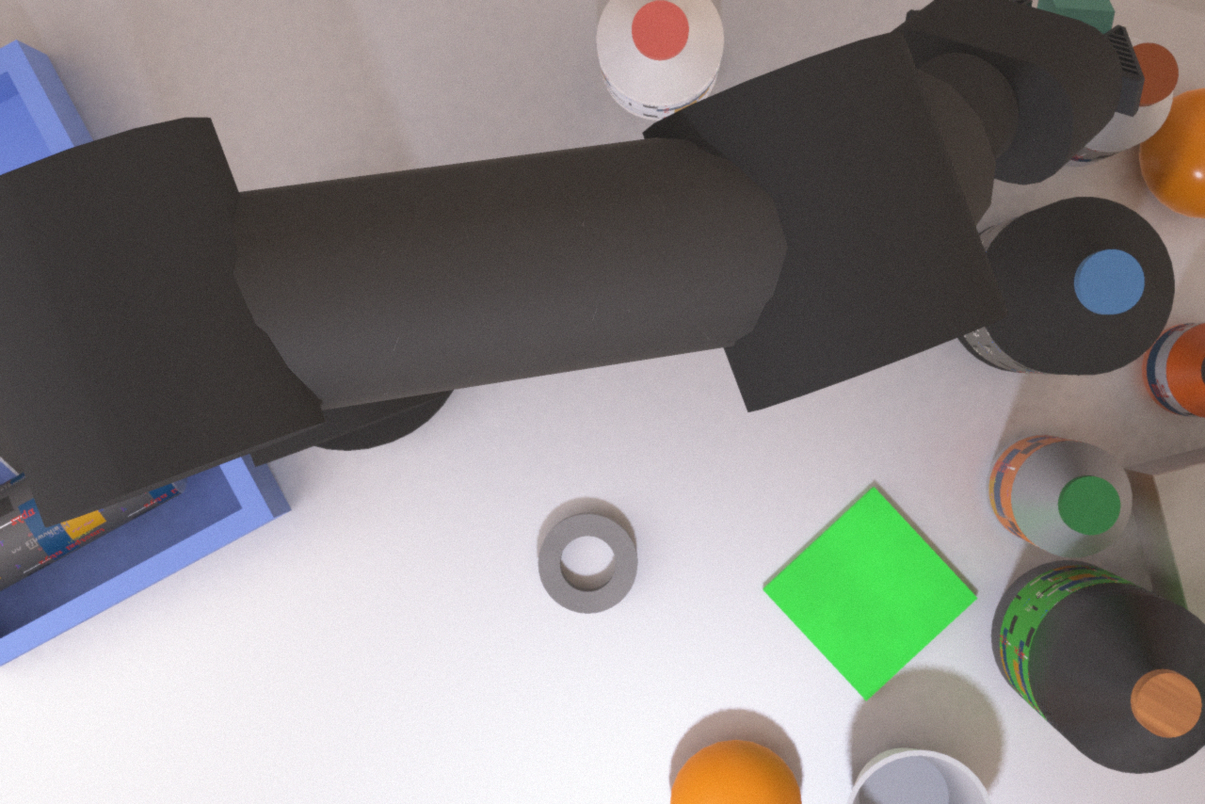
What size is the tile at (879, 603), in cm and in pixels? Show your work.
True span: about 8.8 cm
Edge pixels: (817, 537), (921, 649)
Span in pixels = sqrt((921 - 817)^2 + (649 - 537)^2) = 153 px
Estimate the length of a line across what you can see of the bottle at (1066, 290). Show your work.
True span: about 8.6 cm
Edge pixels: (1063, 373), (1071, 198)
Span in pixels = sqrt((1071 - 1063)^2 + (373 - 198)^2) = 175 px
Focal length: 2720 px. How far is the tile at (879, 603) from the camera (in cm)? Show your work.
Distance = focal length * true span / span in pixels = 2720 * 8.8 / 153 = 156.4 cm
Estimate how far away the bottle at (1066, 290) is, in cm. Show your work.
Distance = focal length * true span / span in pixels = 2720 * 8.6 / 175 = 133.7 cm
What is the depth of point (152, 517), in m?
1.57
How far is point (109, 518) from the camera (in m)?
1.52
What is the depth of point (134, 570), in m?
1.50
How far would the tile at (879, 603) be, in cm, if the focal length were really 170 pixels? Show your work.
Distance = focal length * true span / span in pixels = 170 * 8.8 / 153 = 9.8 cm
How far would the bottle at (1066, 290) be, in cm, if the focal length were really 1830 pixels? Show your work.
Distance = focal length * true span / span in pixels = 1830 * 8.6 / 175 = 89.9 cm
